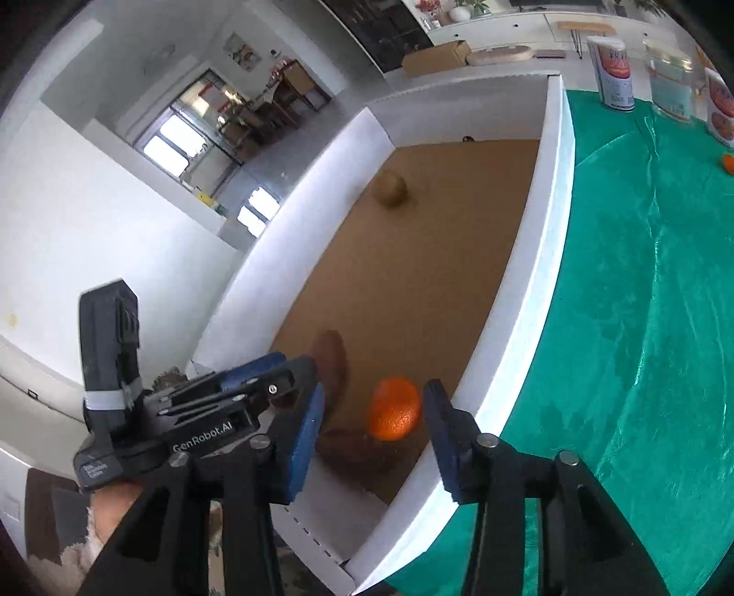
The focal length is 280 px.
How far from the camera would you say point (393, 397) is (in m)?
0.198

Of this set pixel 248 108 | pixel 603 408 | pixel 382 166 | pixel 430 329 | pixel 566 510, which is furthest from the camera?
pixel 248 108

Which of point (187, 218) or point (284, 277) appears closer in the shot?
point (284, 277)

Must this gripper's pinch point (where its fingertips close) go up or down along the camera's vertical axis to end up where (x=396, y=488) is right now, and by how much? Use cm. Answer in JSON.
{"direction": "down", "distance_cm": 10.1}

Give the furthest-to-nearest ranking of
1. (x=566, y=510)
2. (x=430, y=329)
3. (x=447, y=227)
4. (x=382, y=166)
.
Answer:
(x=382, y=166), (x=447, y=227), (x=430, y=329), (x=566, y=510)

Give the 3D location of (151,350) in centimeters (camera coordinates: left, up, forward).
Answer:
(156.4, -24.9, 155.9)

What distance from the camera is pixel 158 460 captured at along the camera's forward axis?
9.2 cm

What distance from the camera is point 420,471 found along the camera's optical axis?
0.115 m

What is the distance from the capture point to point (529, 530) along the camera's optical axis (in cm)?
13.1

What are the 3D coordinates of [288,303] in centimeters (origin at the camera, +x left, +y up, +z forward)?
(11.2, 1.7, 37.4)

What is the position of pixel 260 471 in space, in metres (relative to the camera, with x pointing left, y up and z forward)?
(0.031, -0.043, 0.065)

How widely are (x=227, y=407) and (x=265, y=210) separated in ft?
8.162

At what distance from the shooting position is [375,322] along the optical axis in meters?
0.282

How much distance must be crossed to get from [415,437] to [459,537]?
0.091 meters

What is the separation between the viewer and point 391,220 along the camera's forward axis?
33.7 centimetres

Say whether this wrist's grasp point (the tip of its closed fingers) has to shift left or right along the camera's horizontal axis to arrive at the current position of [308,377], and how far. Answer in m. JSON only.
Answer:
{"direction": "left", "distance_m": 0.042}

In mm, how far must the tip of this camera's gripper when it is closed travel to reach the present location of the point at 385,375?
121

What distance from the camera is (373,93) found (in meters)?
2.311

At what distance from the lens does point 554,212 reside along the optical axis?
14.5 cm

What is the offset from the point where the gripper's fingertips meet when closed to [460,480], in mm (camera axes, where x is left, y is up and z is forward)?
(-24, -10, -62)

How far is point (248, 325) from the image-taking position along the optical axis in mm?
340

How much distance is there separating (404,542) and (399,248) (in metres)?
0.276

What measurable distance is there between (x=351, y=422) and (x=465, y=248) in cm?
19.7

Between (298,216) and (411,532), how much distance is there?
14.03 inches

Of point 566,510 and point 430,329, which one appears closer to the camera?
point 566,510

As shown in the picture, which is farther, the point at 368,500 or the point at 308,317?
the point at 308,317

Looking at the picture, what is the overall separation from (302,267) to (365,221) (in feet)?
0.345
